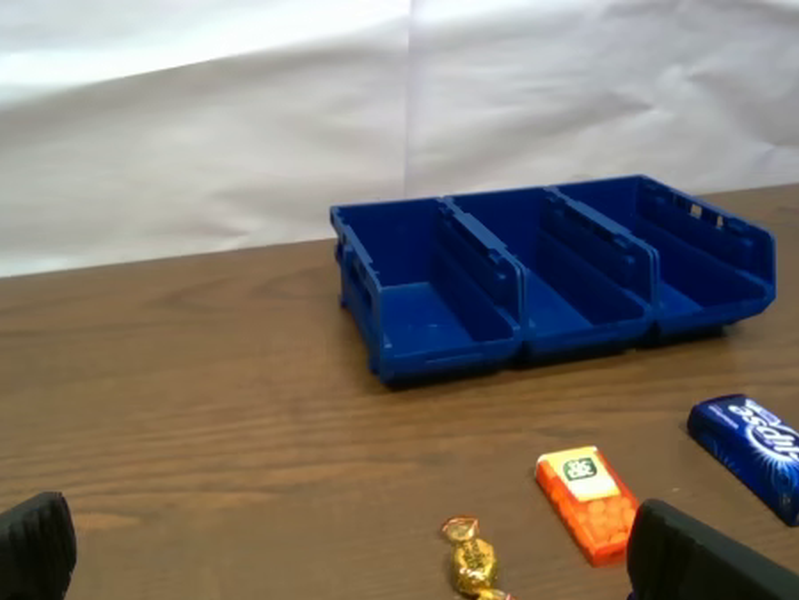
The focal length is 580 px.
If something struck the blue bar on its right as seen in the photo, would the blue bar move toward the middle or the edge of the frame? the middle
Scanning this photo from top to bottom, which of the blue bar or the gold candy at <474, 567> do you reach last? the gold candy
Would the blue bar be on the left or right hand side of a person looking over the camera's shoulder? right
